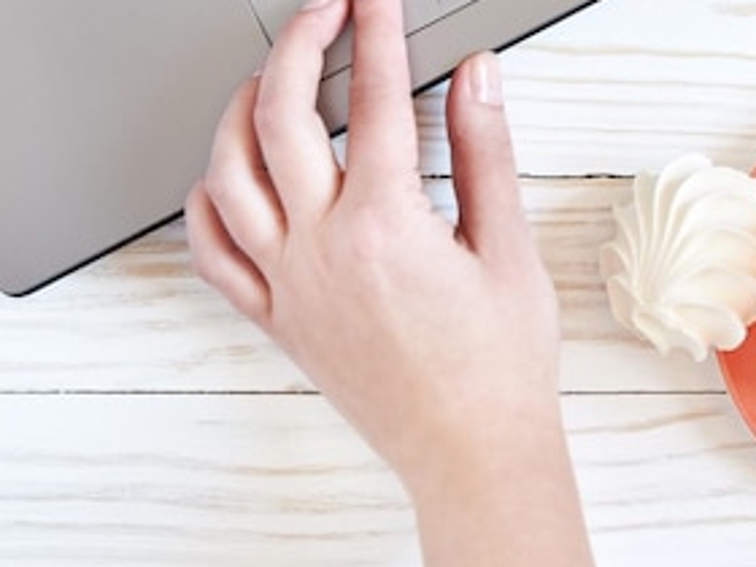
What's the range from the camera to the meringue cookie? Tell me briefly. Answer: The z-distance from the camera to the meringue cookie is 68.3 cm.
